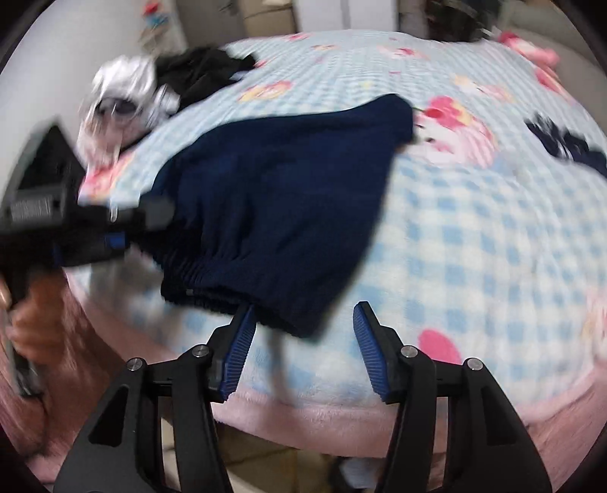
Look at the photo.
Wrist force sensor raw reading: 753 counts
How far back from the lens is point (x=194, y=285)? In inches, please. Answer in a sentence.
In camera coordinates, point (x=194, y=285) has a depth of 5.3 inches.

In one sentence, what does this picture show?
A dark navy garment is held up by a gripper on the left over a bed with a blue and white checked cover, with another gripper's open jaws in the foreground.

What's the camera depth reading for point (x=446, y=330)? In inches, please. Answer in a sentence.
By my estimate, point (x=446, y=330) is 4.3 inches from the camera.

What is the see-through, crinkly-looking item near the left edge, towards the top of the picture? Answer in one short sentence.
It looks like a clear plastic bag with something dark inside.

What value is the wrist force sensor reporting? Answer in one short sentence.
The wrist force sensor reads 753 counts.

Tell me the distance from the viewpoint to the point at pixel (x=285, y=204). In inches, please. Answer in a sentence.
The distance from the camera to the point at pixel (x=285, y=204) comes out to 6.1 inches.

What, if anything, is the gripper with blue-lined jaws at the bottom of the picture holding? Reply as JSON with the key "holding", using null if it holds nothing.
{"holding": null}

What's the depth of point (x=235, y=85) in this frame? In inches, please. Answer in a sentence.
The distance between the lens and point (x=235, y=85) is 16.0 inches.

